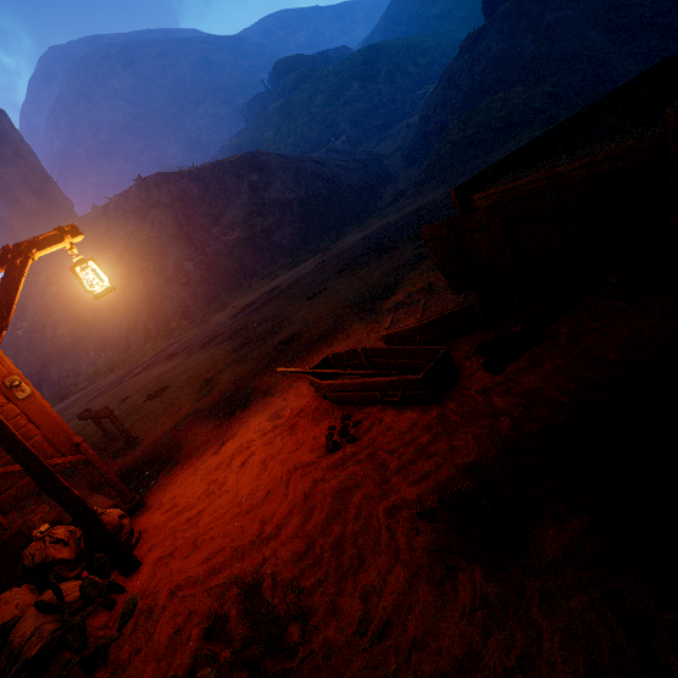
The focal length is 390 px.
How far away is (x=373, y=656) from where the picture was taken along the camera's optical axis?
193 cm

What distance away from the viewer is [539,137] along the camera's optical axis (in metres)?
3.45

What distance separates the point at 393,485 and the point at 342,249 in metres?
18.0

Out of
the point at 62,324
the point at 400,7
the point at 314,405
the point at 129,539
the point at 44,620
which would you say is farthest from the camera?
the point at 400,7

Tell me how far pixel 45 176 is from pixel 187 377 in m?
59.6

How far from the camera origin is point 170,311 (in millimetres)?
28261

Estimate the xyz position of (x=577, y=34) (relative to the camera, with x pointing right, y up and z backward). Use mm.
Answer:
(13211, 16859, -22651)

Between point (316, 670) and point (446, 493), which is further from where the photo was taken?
point (446, 493)

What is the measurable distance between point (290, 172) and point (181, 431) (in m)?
30.7

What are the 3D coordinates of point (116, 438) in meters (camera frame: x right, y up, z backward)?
(-5.11, -2.28, -8.75)

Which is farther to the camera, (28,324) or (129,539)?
(28,324)

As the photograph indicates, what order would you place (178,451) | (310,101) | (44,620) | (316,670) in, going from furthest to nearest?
(310,101)
(178,451)
(44,620)
(316,670)

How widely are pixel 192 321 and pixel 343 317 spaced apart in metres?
20.5

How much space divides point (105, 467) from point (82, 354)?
33.8 m

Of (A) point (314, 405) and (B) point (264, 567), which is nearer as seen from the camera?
(B) point (264, 567)

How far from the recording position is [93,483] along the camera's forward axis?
5880mm

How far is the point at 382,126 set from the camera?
180 ft

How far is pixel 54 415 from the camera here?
450 centimetres

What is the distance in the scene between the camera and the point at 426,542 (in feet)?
7.77

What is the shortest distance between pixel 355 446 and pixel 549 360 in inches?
74.0

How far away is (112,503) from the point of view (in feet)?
15.1

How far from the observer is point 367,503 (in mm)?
2930

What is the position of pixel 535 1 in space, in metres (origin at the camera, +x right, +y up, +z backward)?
(12.33, 21.11, -25.61)
